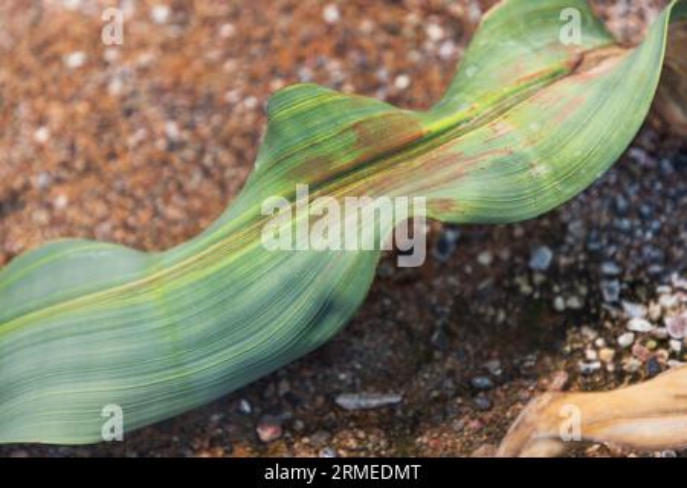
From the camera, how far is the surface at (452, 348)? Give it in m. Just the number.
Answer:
0.451
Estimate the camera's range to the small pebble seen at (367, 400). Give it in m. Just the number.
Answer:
0.450
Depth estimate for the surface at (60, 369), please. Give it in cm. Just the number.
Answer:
41.8
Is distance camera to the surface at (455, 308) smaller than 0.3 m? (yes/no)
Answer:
No
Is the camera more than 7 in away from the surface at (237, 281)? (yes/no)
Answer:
Yes
